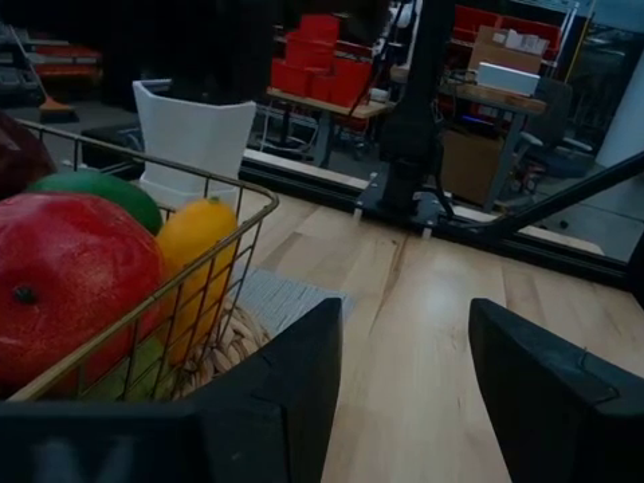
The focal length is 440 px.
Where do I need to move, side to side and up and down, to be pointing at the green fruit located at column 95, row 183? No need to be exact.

17 centimetres left / 0 centimetres up

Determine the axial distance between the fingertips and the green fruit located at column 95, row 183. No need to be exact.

15 centimetres

